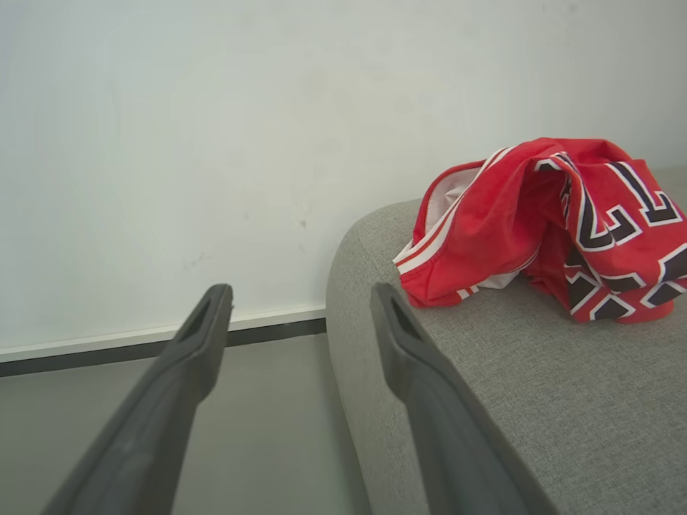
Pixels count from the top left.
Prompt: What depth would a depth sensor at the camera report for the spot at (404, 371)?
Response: 8.0 centimeters.

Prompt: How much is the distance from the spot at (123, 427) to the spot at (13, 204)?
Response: 62.8 centimeters.

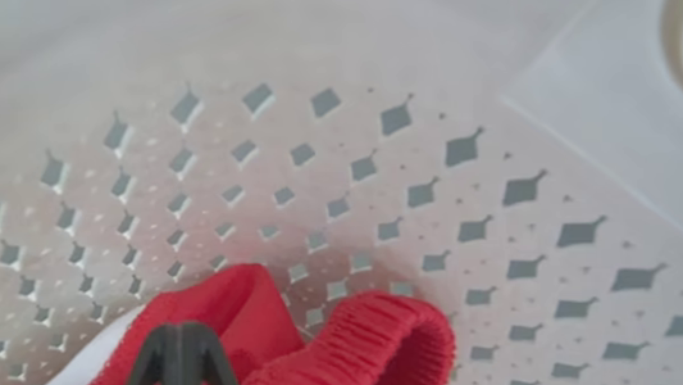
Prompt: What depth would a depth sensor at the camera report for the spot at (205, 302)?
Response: 15.1 centimeters.

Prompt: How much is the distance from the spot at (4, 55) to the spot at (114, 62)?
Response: 2.1 centimeters.

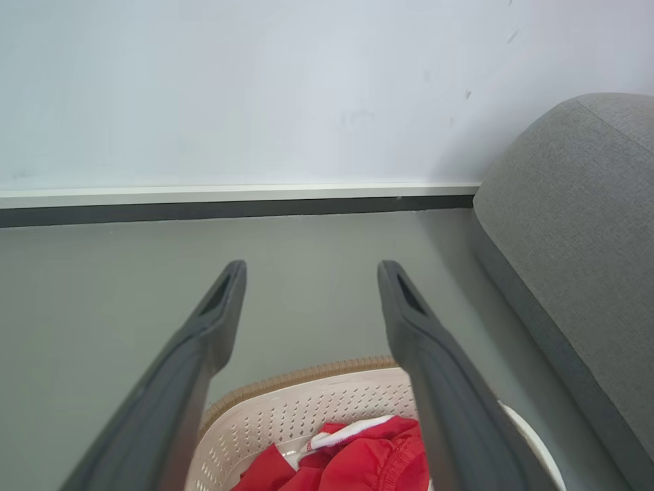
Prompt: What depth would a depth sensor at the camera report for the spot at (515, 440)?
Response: 6.1 centimeters.

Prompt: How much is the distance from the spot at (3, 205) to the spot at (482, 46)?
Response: 75.5 centimeters.

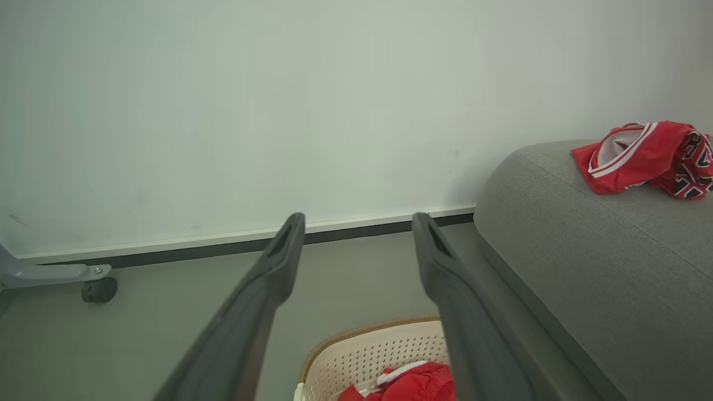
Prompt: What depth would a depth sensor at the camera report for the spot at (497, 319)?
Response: 7.3 centimeters.

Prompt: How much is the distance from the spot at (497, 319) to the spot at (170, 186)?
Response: 67.9 centimeters.

